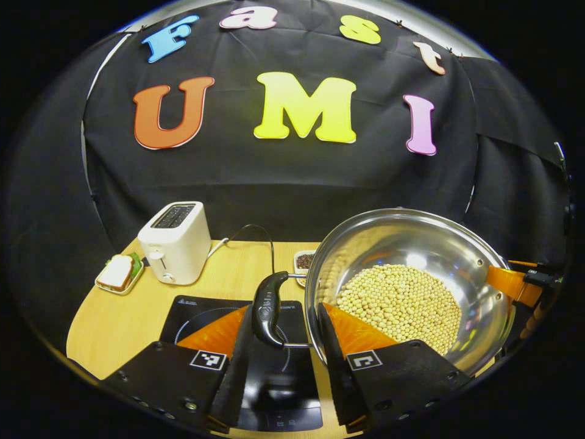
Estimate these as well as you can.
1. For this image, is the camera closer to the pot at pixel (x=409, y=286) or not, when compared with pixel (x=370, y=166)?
yes
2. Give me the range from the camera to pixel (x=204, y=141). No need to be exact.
around 538 mm
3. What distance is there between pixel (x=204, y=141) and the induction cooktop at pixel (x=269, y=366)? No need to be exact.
around 677 mm
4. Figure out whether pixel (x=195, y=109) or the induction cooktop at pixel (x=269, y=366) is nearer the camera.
the induction cooktop at pixel (x=269, y=366)
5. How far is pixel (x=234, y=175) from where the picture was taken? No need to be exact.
around 604 mm
